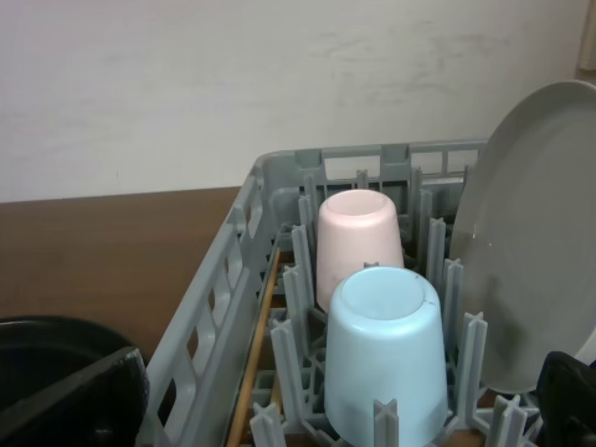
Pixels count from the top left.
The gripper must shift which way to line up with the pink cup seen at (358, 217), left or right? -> Right, judging by the image.
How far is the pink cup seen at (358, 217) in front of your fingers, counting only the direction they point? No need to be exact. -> It's 7 in.
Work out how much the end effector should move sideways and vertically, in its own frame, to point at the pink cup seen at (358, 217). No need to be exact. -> Go 1 in to the right and 2 in down.
